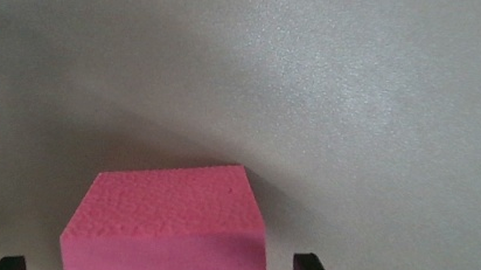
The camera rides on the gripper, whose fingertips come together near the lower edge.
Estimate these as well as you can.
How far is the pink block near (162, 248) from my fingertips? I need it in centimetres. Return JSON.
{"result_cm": 4.3}
